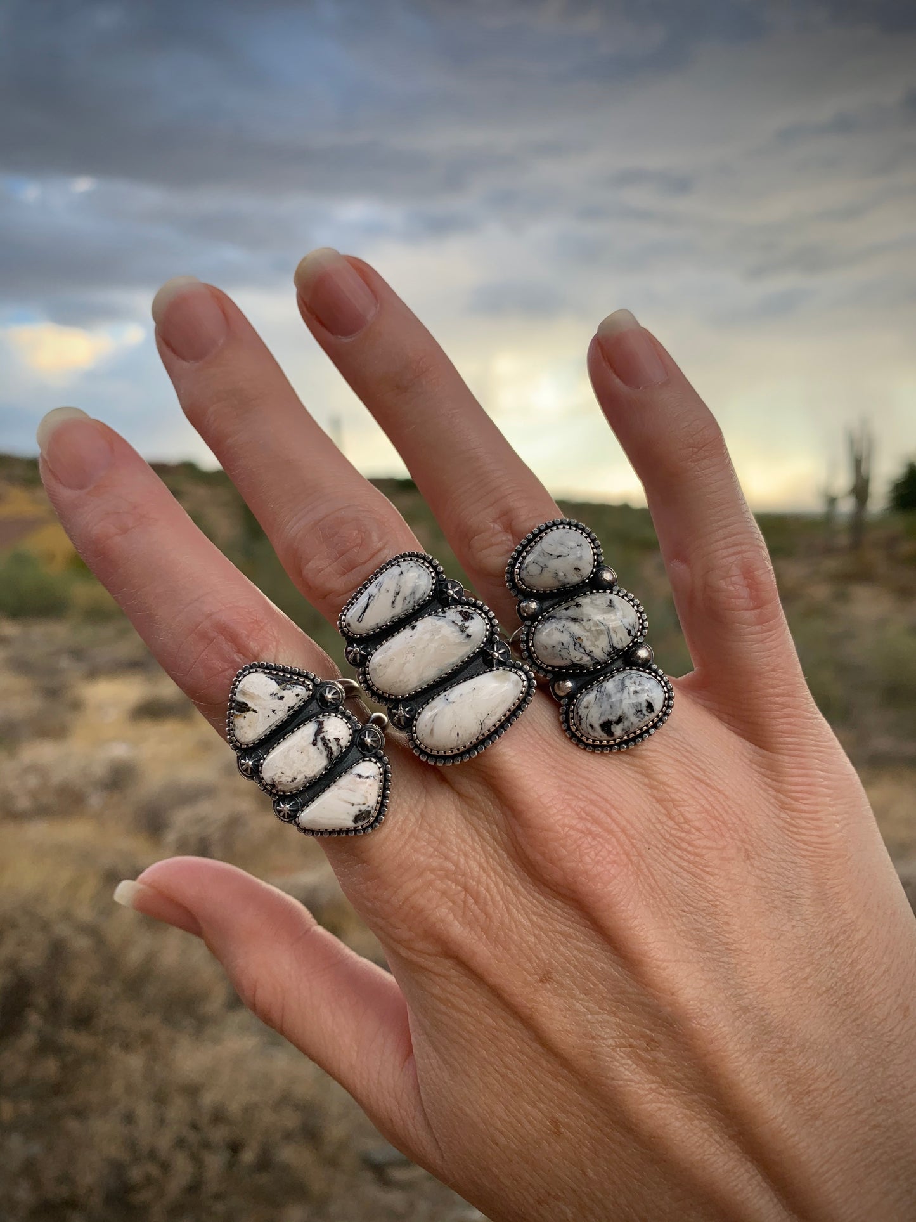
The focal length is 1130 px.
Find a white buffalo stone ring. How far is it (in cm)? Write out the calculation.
Position in the image: (586, 638)
Edge pixels: (537, 528), (632, 746)
Size in the image = sqrt((632 - 537)^2 + (746 - 528)^2) = 238 px
Real size ≈ 3.6 cm
Distance = focal length * real size / size in the image = 1130 * 3.6 / 238 = 17.1 cm
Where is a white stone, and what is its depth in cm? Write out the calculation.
Position in the image: (426, 650)
Edge pixels: (371, 682), (485, 617)
Size in the image = sqrt((485 - 371)^2 + (682 - 617)^2) = 131 px
Real size ≈ 1.9 cm
Distance = focal length * real size / size in the image = 1130 * 1.9 / 131 = 16.4 cm
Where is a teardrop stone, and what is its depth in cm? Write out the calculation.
Position in the image: (468, 711)
Edge pixels: (418, 743), (523, 677)
Size in the image = sqrt((523 - 418)^2 + (743 - 677)^2) = 124 px
Real size ≈ 1.8 cm
Distance = focal length * real size / size in the image = 1130 * 1.8 / 124 = 16.4 cm
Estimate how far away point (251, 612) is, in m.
0.180
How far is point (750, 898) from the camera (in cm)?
18.0
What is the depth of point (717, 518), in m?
0.193
